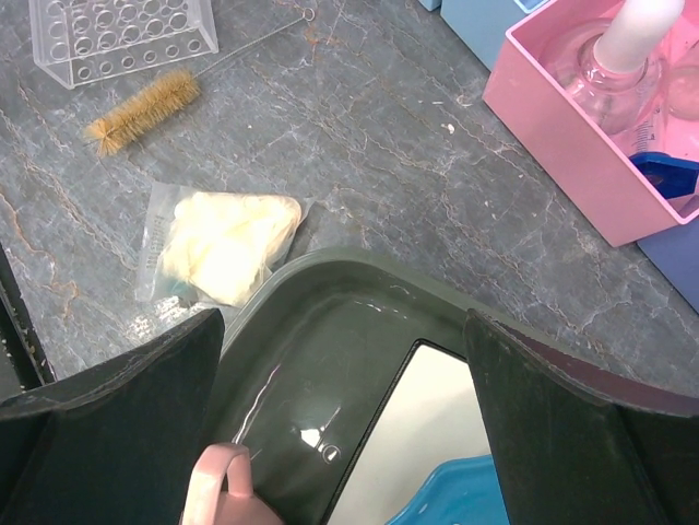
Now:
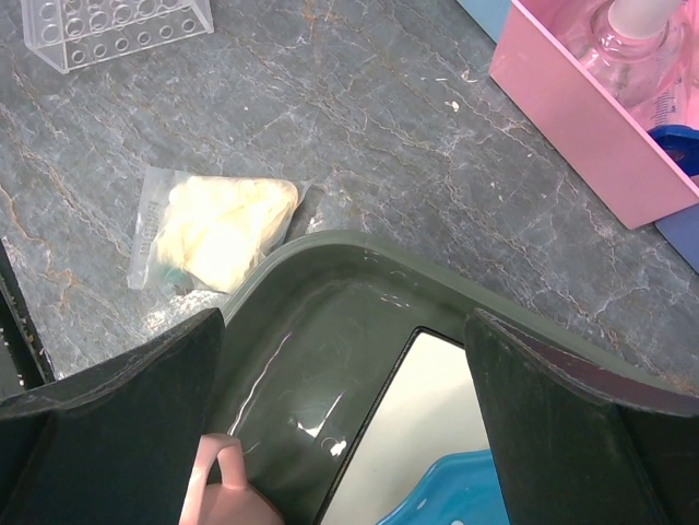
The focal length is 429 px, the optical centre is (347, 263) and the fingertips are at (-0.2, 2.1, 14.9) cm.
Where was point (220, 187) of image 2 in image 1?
[225, 203]
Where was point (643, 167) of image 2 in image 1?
[626, 191]
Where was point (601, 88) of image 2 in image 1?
[585, 115]
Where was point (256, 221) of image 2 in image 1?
[260, 236]
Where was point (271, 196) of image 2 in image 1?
[275, 212]
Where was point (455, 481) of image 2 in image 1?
[455, 486]
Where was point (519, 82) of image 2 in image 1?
[510, 107]
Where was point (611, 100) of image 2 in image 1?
[596, 128]
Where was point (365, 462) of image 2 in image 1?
[367, 470]
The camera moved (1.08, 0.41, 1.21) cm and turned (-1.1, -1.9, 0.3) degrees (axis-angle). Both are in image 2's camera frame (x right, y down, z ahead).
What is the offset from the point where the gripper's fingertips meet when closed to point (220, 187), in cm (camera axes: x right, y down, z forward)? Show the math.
Same point in image 1: (225, 203)
Lens distortion: small
Corrected for the turn = (225, 203) rotated by (1.1, 1.9, -0.3) degrees = (240, 196)
Parallax in x = 240 - 220 = 20 px
Pixels from centre = 240 - 347 = -107 px
Depth = (focal length * move right - pixels from centre * move ahead) / parallax = (429 * 1.08 - (-107) * 1.21) / 20 = (463.32 - (-129.47)) / 20 = 592.79 / 20 = 29.6 cm
Right of the camera = (x - centre x) * depth / focal length = (220 - 347) * 29.6 / 429 = -8.8 cm
Down from the camera = (y - centre y) * depth / focal length = (187 - 263) * 29.6 / 429 = -5.2 cm
Offset = (right, down, depth) - fingertips = (-8.8, -5.2, 29.6) - (-0.2, 2.1, 14.9) = (-8.6, -7.3, 14.7) cm
Would the fingertips close on that exact spot? no
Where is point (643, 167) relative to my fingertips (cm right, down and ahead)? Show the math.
Same point in image 1: (626, 191)
Lens distortion: small
Corrected for the turn = (626, 191) rotated by (1.1, 1.9, -0.3) degrees = (647, 179)
Parallax in y = 179 - 167 = 12 px
Pixels from centre = 179 - 263 = -84 px
Depth = (focal length * move down - pixels from centre * move ahead) / parallax = (429 * 0.41 - (-84) * 1.21) / 12 = (175.89 - (-101.64)) / 12 = 277.53 / 12 = 23.1 cm
Right of the camera: about 16.2 cm
Down from the camera: about -5.2 cm
Offset = (right, down, depth) - fingertips = (16.2, -5.2, 23.1) - (-0.2, 2.1, 14.9) = (16.4, -7.3, 8.2) cm
Would the fingertips close on that exact spot? no
